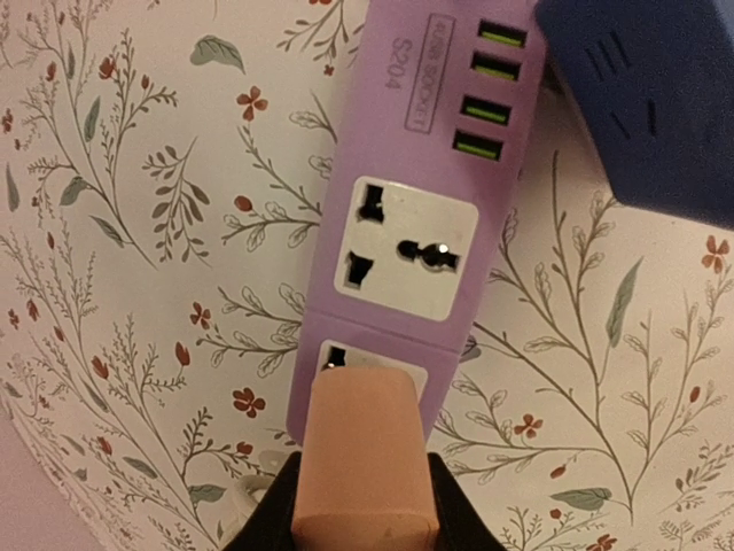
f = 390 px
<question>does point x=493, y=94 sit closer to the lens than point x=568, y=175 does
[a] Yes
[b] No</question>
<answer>[a]</answer>
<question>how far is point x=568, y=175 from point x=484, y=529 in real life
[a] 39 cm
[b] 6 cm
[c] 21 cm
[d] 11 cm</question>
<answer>[d]</answer>
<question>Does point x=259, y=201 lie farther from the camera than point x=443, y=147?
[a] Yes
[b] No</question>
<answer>[a]</answer>
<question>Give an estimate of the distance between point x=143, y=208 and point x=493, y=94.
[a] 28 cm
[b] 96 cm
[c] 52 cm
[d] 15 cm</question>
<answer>[d]</answer>
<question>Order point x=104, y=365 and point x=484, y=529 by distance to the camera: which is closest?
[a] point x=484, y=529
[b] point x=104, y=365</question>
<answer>[a]</answer>
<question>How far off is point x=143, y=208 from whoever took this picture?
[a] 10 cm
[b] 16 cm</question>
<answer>[b]</answer>
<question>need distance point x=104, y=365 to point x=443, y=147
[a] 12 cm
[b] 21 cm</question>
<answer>[b]</answer>
